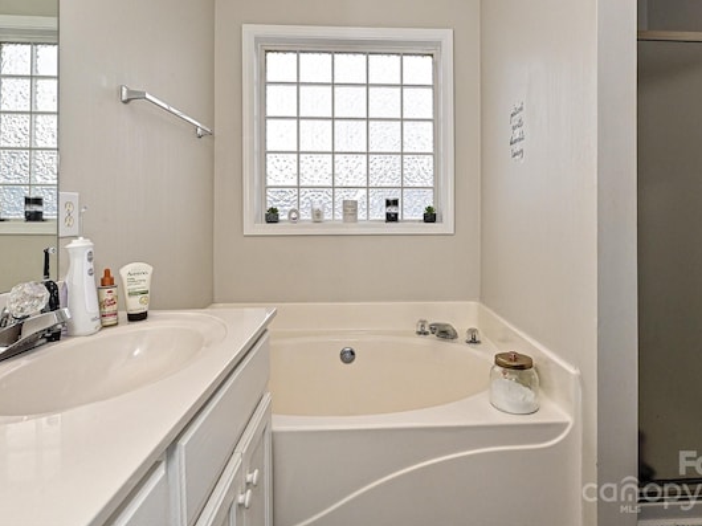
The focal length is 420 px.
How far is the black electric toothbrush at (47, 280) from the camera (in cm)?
94.3
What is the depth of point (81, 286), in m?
1.000
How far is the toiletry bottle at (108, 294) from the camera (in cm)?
107.7
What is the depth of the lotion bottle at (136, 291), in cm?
115.2
